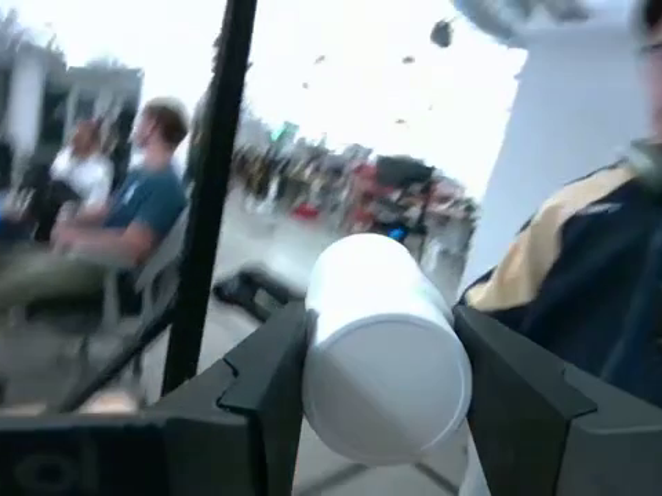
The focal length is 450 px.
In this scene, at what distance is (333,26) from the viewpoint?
3991 millimetres

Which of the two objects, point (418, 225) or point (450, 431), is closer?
point (450, 431)

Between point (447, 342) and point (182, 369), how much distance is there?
23.52 inches

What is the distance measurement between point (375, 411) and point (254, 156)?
14.388 ft

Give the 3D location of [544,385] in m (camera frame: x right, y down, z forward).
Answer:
(0.033, 0.021, 0.068)

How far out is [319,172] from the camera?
424.4 centimetres

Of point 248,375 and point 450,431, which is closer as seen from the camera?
point 248,375

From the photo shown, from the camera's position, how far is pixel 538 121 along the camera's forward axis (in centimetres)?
282.0

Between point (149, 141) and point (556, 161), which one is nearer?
point (149, 141)

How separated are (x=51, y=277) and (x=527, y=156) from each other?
267.1 centimetres

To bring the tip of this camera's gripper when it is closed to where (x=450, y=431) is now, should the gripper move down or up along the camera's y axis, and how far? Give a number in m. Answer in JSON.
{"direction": "down", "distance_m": 0.020}

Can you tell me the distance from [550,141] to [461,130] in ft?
3.706

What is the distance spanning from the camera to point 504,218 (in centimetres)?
291.6

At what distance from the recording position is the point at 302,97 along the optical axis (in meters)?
4.175

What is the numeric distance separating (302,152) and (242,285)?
3485mm

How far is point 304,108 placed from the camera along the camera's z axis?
4.192 metres

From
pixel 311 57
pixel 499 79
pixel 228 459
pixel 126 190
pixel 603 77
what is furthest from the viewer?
pixel 311 57

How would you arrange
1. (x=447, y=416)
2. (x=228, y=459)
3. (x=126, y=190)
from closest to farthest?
(x=228, y=459) → (x=447, y=416) → (x=126, y=190)

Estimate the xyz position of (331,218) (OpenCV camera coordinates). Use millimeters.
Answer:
(11, -280, 4256)

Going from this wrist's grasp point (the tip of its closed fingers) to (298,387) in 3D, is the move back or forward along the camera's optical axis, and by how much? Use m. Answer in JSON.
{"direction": "back", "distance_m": 0.019}

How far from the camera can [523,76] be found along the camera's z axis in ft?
9.502

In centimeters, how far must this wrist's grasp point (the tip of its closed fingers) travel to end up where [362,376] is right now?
1.9

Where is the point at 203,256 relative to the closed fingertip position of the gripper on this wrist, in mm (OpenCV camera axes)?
(-184, -8, 496)

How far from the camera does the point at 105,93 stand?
251.5 cm

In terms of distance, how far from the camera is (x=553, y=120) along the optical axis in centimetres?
277.1

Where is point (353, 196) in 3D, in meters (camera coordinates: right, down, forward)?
(0.216, -0.481, 4.177)

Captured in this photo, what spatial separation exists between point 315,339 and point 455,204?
378.3 cm
